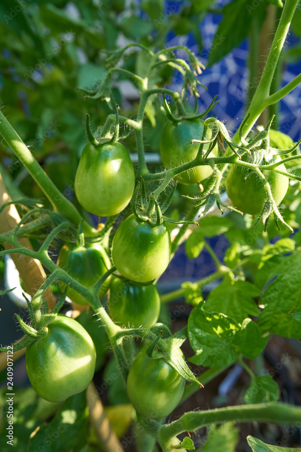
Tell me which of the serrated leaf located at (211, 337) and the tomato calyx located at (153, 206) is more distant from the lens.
serrated leaf

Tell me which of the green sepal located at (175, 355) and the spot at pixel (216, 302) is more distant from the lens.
spot at pixel (216, 302)

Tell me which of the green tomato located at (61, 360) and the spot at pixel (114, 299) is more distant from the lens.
spot at pixel (114, 299)

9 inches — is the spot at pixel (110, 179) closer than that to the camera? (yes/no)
no

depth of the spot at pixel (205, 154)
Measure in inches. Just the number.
11.4

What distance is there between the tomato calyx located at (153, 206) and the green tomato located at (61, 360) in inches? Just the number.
4.4

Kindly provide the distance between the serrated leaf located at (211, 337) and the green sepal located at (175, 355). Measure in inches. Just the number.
2.4

